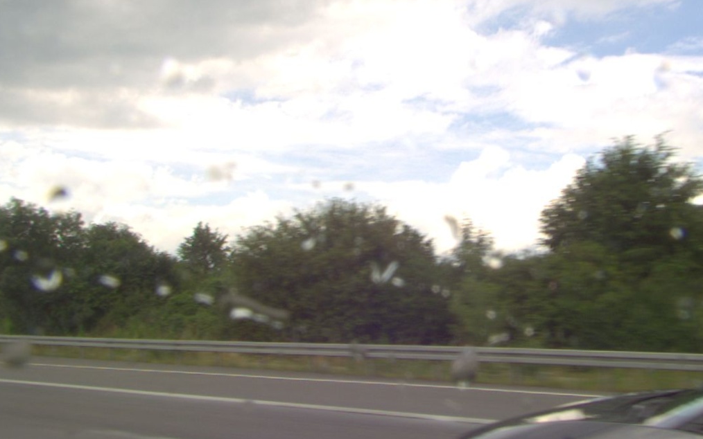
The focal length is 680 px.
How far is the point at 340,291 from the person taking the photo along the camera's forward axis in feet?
106

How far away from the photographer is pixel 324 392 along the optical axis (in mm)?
12849

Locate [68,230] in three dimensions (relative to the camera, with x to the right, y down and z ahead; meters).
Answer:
(-19.13, 0.87, 47.44)

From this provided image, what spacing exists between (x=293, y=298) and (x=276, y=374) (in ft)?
52.0

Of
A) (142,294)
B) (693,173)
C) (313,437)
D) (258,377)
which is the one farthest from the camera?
(142,294)

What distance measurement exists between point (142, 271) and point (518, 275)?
29.3 metres

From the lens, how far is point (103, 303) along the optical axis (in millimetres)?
45087

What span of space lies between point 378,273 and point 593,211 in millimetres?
9706

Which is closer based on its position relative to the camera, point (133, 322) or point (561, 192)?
point (561, 192)

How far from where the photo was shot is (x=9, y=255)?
143 feet

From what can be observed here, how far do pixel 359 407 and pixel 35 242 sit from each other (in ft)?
143

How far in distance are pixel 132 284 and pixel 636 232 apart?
108 feet

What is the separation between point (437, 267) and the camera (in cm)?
3192

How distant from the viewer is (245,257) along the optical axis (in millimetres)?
33181

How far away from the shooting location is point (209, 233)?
64140 millimetres

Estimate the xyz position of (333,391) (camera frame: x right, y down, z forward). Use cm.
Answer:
(-35, 315, 1272)

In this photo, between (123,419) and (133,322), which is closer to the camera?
(123,419)

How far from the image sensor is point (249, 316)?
114ft

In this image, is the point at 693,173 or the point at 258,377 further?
the point at 693,173

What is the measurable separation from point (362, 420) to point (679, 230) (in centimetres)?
2259

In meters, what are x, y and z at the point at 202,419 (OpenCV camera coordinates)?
(-2.14, 2.76, 9.64)

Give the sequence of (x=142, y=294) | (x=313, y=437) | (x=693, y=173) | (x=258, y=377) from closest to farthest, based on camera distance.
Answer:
(x=313, y=437) < (x=258, y=377) < (x=693, y=173) < (x=142, y=294)

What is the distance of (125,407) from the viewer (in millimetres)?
11064
